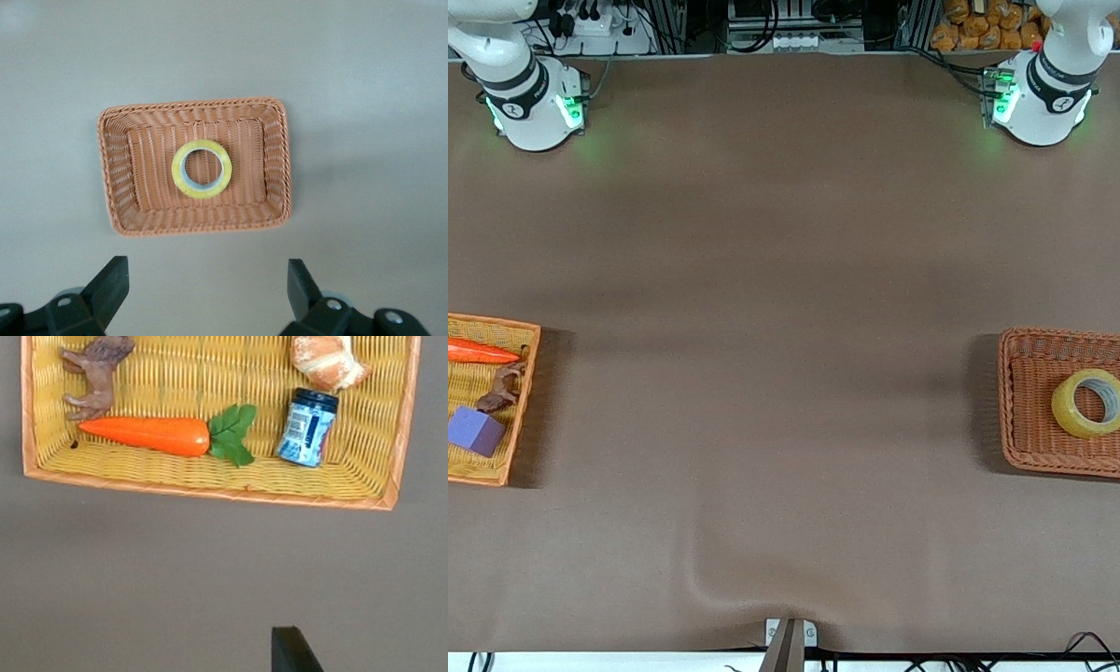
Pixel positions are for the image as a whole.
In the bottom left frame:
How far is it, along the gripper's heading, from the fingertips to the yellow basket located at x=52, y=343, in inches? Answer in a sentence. The along-axis distance from the fingertips to the yellow basket located at x=52, y=343 works out to 16.6 inches.
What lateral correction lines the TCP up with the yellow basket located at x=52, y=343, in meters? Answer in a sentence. The TCP must translate sideways to align with the yellow basket located at x=52, y=343, by 0.091 meters left.
